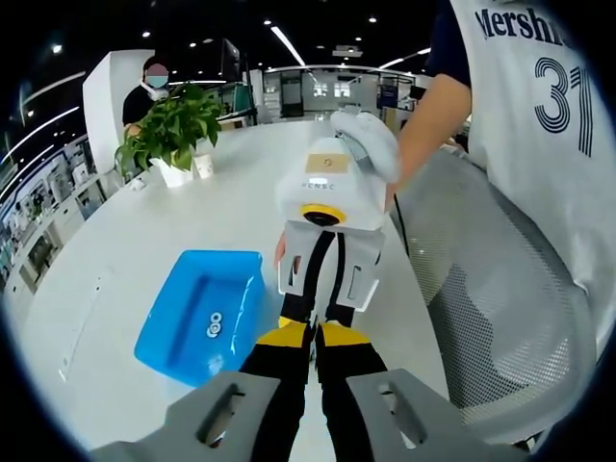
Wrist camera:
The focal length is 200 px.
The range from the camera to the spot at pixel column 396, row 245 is 313 mm.
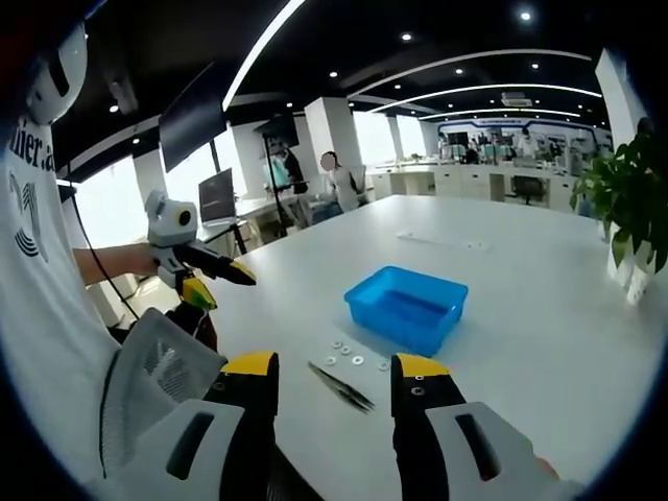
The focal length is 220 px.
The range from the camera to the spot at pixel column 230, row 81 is 2017 mm.
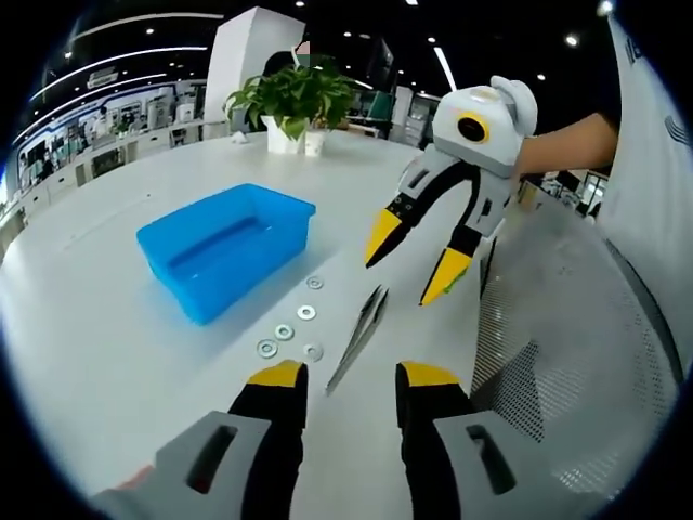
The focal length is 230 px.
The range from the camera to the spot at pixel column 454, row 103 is 125 mm.
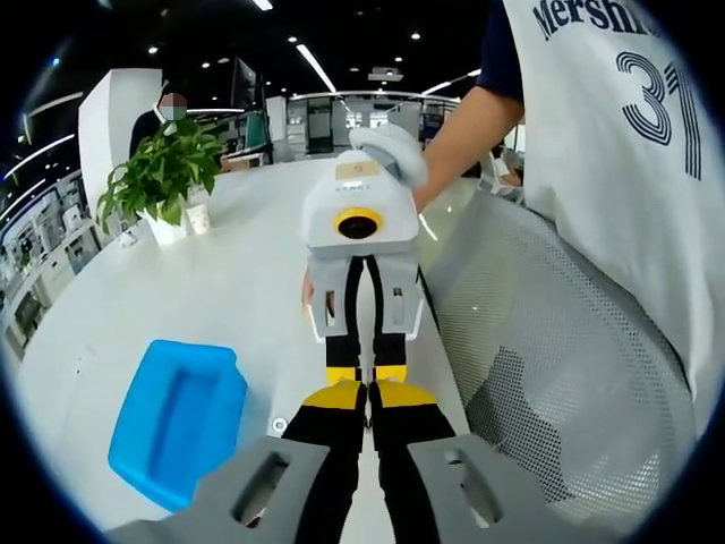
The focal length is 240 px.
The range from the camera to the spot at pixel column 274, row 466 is 46 mm.
